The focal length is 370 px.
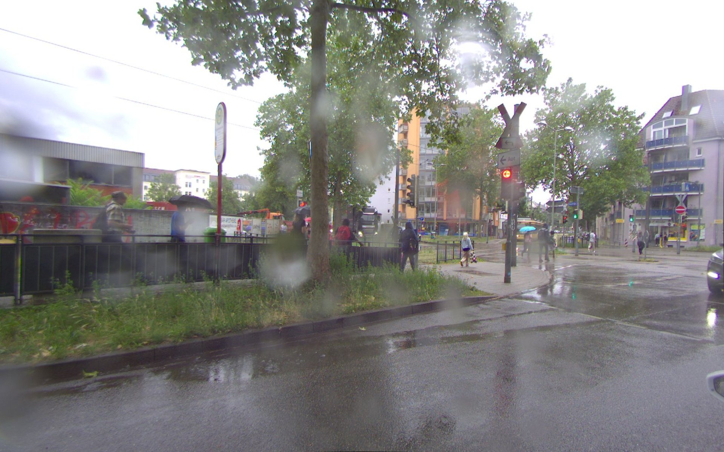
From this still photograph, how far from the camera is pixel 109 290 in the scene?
552cm

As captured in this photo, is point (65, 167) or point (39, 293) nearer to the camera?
point (39, 293)

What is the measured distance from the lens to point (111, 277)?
615cm

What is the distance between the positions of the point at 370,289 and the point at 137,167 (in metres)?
19.1

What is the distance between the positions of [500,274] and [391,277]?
5068 millimetres

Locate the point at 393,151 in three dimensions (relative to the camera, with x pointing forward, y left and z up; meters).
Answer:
(32.12, -2.50, 6.40)

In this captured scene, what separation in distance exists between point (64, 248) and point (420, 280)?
22.1ft

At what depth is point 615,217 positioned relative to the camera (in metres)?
49.8

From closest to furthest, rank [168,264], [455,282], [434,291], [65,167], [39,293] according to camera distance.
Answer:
[39,293] < [168,264] < [434,291] < [455,282] < [65,167]

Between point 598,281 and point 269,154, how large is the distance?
22.3 metres

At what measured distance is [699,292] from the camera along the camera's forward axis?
29.3 feet

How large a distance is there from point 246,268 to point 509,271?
9106mm

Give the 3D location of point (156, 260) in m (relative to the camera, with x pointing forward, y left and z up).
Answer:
(6.63, 3.72, -0.55)

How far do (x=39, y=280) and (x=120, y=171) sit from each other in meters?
21.0

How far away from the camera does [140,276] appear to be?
6.44 metres

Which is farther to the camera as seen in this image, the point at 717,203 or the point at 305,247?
the point at 717,203

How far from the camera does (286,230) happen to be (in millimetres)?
9502

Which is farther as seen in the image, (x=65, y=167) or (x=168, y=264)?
(x=65, y=167)

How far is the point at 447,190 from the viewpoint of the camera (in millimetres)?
56222

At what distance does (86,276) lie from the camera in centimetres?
589

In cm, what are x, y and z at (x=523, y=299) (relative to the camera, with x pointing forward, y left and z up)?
(761, -326, -140)

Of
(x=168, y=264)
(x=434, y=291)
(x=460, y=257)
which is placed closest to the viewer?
(x=168, y=264)

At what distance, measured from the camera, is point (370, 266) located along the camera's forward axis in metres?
8.65
